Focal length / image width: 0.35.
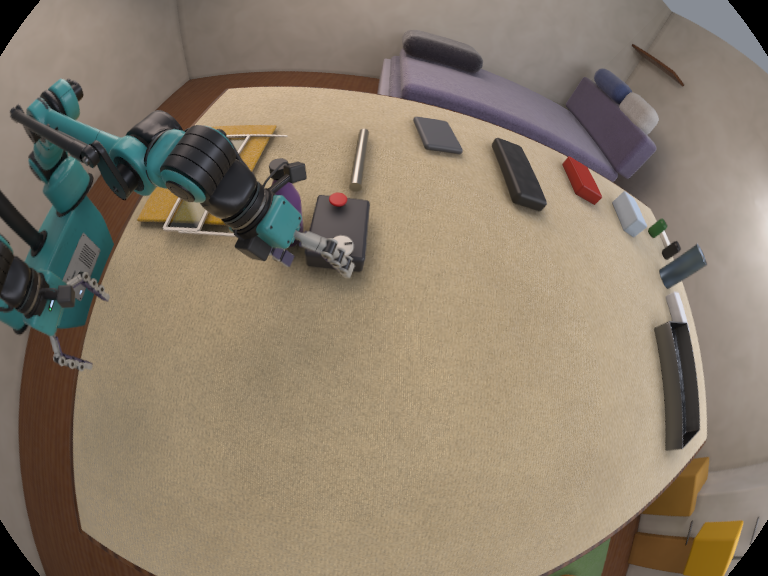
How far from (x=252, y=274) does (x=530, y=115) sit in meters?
2.327

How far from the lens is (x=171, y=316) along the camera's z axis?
403 mm

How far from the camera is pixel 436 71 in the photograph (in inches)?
65.29

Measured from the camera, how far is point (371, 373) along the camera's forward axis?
44.1cm

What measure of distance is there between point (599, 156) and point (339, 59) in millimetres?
2826

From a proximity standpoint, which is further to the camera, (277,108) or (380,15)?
(380,15)

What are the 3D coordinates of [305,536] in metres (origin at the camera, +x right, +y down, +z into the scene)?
(-0.129, 0.408, 0.297)

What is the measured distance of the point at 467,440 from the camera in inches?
16.39

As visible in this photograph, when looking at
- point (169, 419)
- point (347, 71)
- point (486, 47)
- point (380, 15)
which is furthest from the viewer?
point (347, 71)

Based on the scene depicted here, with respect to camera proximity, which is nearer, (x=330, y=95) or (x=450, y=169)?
(x=450, y=169)

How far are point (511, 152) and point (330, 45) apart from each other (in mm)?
2634

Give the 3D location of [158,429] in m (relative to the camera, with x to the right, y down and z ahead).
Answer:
(-0.400, 0.251, 0.313)

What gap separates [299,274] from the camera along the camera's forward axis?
0.491 meters

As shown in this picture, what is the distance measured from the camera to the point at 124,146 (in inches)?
6.37

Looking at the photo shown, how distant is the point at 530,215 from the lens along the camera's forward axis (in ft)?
2.298

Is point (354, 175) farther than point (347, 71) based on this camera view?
No

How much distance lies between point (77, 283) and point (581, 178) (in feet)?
4.757

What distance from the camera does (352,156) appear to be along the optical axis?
0.655 metres

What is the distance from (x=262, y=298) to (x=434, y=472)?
1.424 ft

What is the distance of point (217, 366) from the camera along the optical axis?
0.390 m

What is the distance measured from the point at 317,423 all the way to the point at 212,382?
7.64 inches

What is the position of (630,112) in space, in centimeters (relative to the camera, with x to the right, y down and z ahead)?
(227.5, -162.0, 135.3)

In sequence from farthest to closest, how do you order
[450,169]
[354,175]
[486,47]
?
[486,47] > [450,169] > [354,175]
